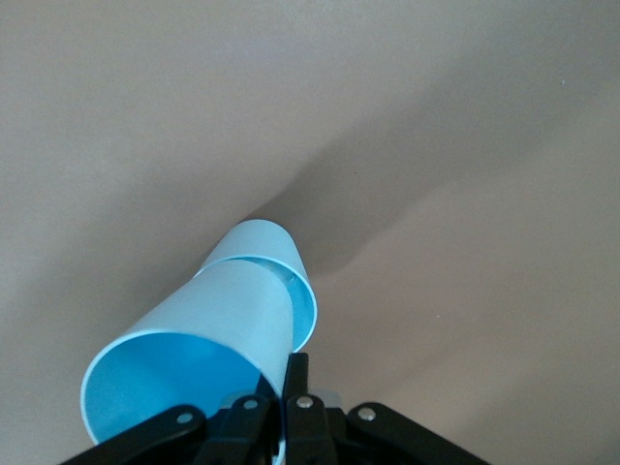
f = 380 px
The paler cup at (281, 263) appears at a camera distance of 21 centimeters.
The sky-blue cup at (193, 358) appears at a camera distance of 20 centimeters.
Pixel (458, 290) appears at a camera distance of 31 centimeters.
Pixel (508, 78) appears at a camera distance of 25 centimeters.
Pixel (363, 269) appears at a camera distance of 30 centimeters.
